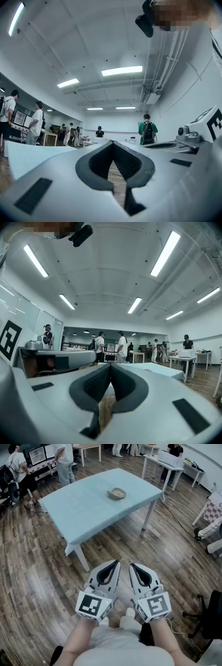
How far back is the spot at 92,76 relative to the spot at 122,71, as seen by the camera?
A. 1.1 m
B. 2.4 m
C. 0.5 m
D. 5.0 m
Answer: A
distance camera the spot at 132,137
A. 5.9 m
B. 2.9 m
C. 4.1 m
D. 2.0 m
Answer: C
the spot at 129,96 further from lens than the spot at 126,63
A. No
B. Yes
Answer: B
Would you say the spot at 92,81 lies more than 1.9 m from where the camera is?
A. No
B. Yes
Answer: B
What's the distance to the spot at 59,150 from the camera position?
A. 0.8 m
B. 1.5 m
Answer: A
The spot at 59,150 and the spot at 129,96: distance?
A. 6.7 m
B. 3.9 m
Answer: B
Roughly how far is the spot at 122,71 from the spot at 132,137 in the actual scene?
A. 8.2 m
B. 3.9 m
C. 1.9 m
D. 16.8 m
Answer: B
